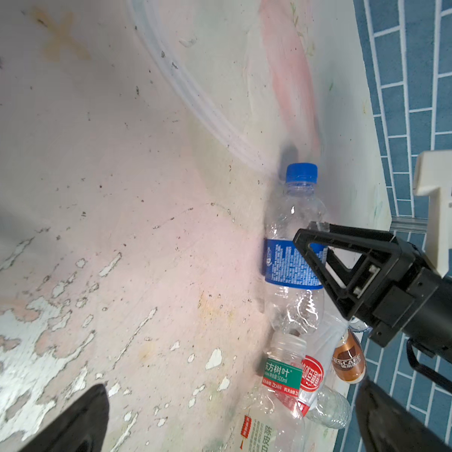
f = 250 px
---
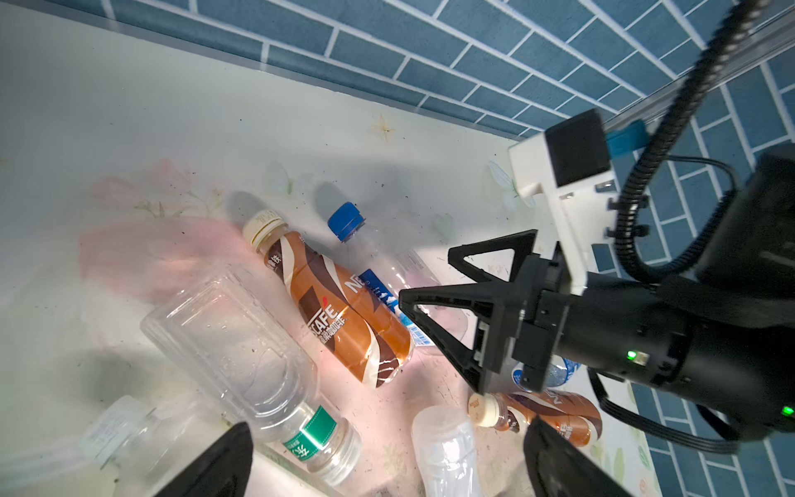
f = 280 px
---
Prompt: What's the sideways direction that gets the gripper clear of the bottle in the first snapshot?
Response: Left.

